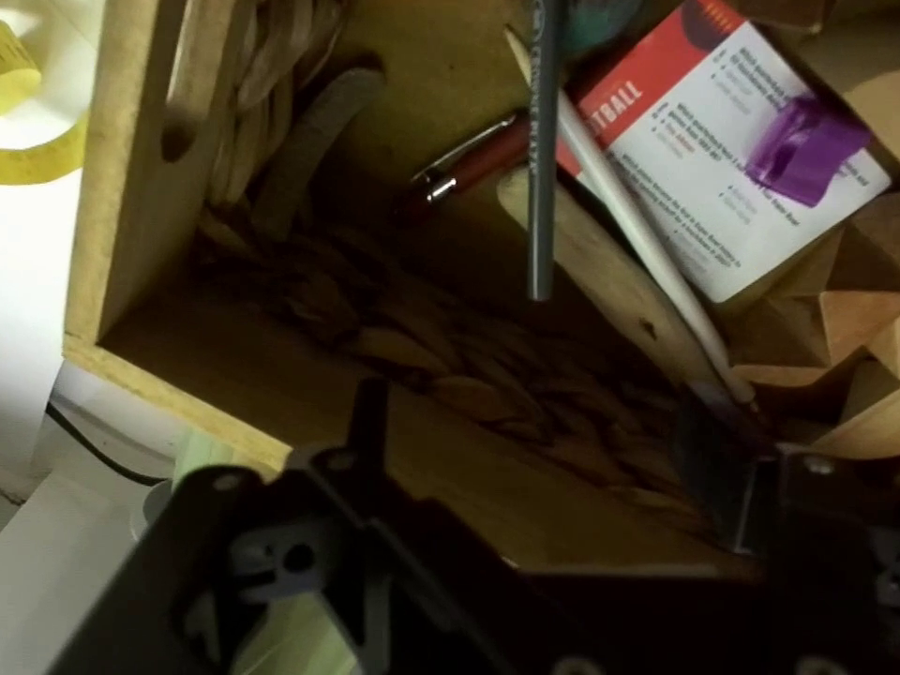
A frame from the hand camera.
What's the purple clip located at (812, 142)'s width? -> Maybe 2.2 cm.
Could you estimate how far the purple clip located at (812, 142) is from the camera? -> About 19.5 cm from the camera.
